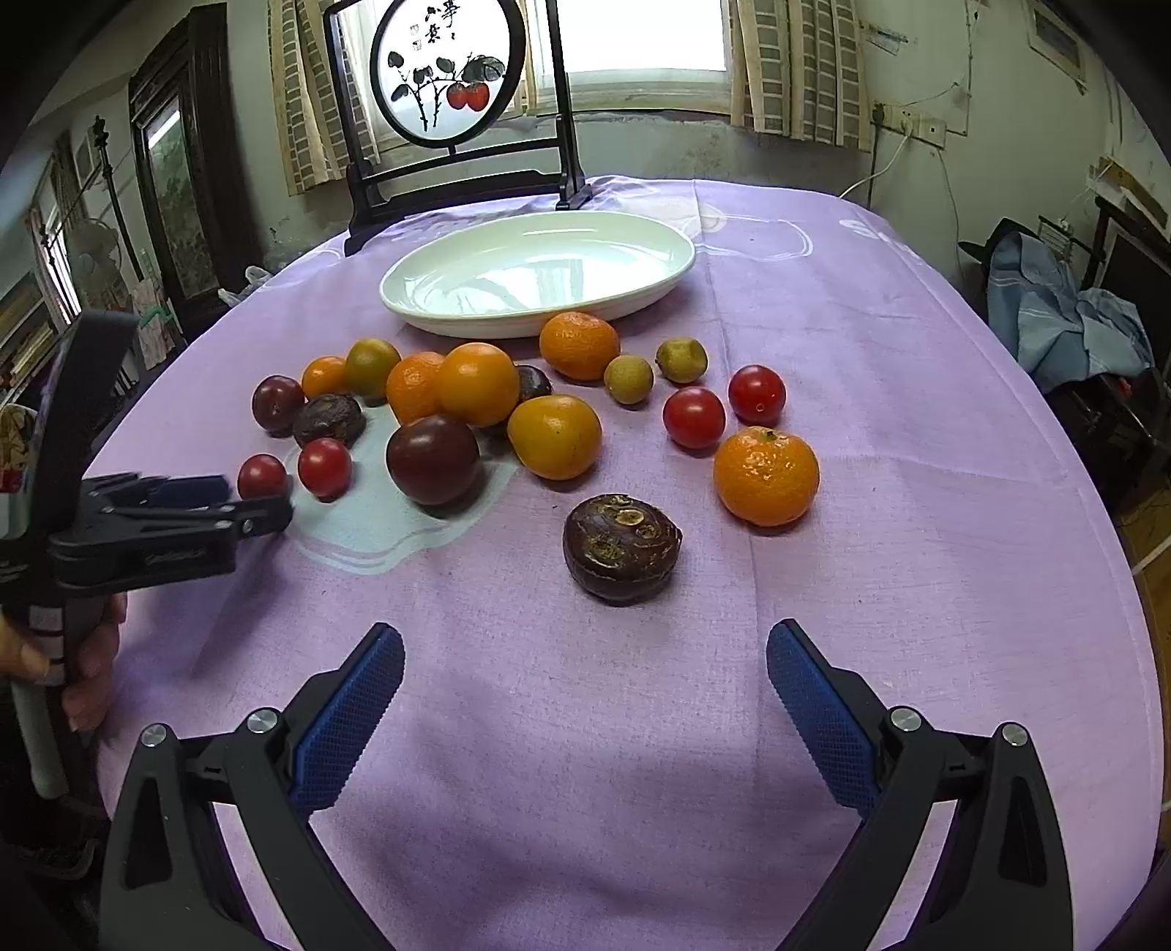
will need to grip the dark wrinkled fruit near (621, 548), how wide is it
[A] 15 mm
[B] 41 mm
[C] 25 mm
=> [B] 41 mm
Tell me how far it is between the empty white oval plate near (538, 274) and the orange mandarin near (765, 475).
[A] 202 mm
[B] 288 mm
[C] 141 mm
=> [B] 288 mm
